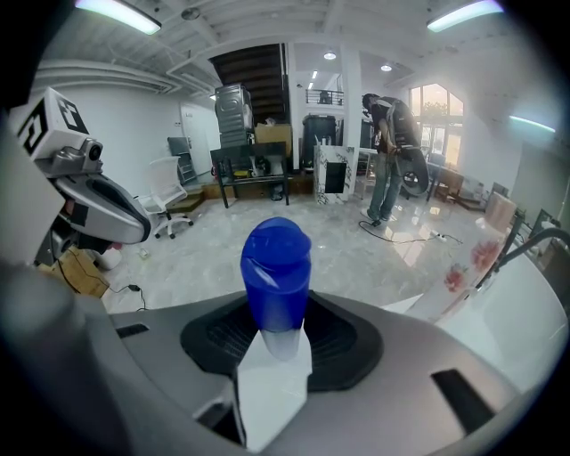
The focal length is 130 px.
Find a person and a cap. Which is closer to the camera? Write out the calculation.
Person: pixel (389, 156), depth ≈ 110.4 cm
Cap: pixel (276, 267), depth ≈ 6.4 cm
Compare the depths: 6.4 < 110.4
Closer to the camera: cap
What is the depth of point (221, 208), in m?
1.998
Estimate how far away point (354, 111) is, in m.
1.531
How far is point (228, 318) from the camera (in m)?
0.061
